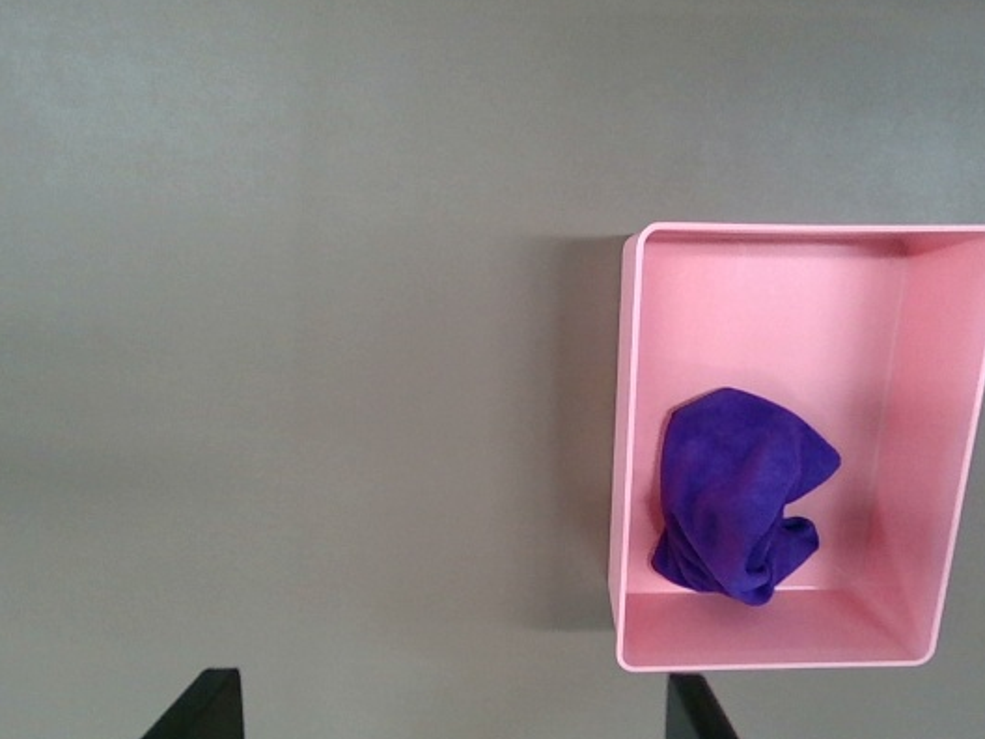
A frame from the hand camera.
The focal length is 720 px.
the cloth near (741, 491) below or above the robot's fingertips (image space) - above
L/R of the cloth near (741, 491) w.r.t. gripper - right
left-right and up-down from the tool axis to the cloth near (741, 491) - 18.8 cm to the right; 3.3 cm down
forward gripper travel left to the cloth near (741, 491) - 37.5 cm
